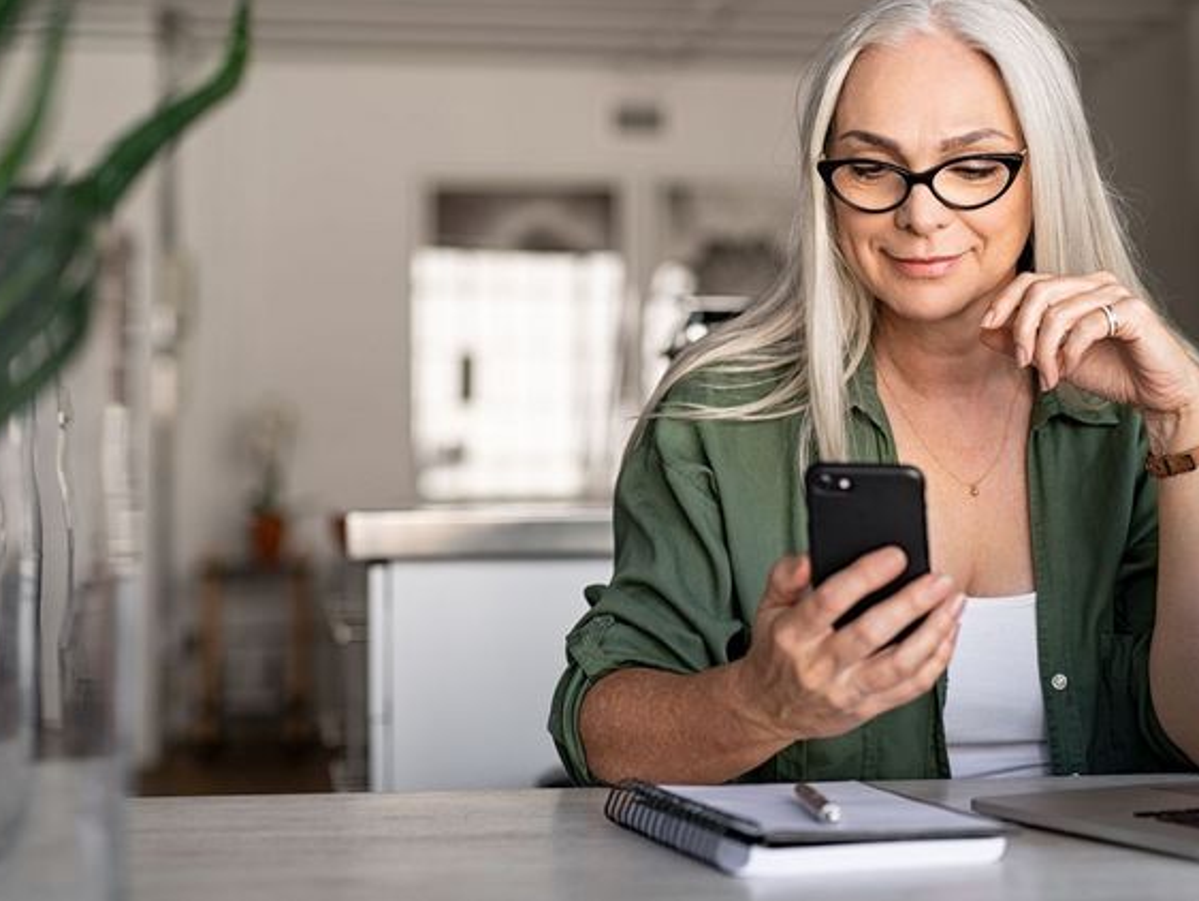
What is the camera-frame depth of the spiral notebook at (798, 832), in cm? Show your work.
Opposite edges: (633, 832), (1004, 827)
Actual span parallel to the image plane: about 22.0 cm
Span in pixels = sqrt((1004 - 633)^2 + (832 - 827)^2) = 371 px
Focal length: about 1950 px
Depth = focal length * actual span / span in pixels = 1950 * 22.0 / 371 = 115.6 cm
